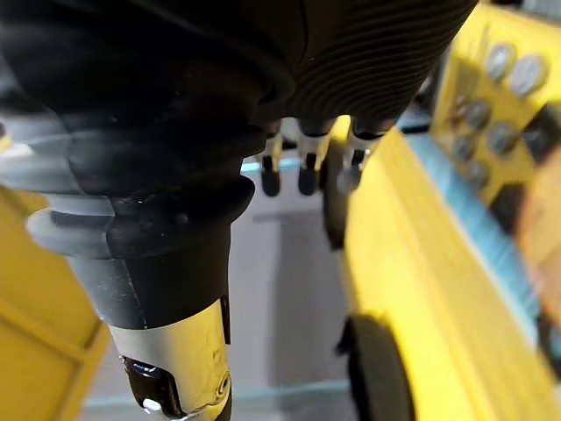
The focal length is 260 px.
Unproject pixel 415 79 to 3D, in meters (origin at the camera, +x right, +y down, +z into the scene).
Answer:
(0.043, -0.044, 0.081)

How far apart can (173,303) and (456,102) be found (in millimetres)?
1072

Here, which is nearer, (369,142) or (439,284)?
(369,142)

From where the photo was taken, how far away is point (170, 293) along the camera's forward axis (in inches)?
2.51

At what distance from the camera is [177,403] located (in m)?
0.082

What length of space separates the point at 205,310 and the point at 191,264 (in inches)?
0.69

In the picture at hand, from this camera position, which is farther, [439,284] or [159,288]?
[439,284]

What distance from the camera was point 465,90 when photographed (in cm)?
80.4

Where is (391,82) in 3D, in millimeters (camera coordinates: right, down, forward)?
(35, -42, 79)

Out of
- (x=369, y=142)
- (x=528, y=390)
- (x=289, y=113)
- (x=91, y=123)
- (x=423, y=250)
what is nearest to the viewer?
(x=91, y=123)

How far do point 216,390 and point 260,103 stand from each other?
0.091 metres

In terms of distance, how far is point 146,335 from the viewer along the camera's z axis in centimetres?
6.9

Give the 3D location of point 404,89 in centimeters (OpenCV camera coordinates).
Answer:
(4.1, -4.2, 8.4)

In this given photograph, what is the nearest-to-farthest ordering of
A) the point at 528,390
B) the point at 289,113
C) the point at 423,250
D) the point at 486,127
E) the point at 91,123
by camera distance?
the point at 91,123
the point at 289,113
the point at 528,390
the point at 423,250
the point at 486,127

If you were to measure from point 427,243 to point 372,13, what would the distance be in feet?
0.924

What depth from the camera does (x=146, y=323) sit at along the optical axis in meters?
0.067

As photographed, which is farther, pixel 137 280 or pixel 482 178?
pixel 482 178

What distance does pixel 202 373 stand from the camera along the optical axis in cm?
8.2

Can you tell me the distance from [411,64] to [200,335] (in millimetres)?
96

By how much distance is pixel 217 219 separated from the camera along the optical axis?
0.058 metres

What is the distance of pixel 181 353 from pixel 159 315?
0.053 feet

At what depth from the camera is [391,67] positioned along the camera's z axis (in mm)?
72

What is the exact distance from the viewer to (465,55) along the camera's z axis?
791 millimetres
